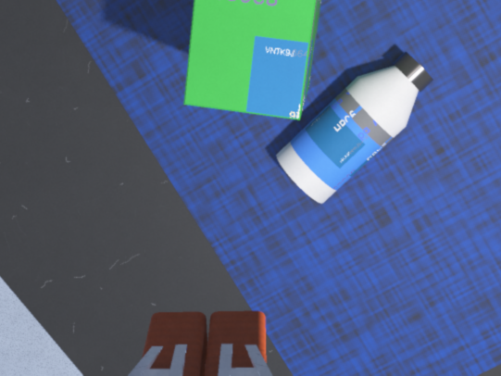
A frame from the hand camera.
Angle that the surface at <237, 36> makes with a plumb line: 90°
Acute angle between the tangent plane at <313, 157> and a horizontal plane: 17°
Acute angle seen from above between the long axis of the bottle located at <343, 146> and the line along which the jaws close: 44°
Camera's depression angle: 75°
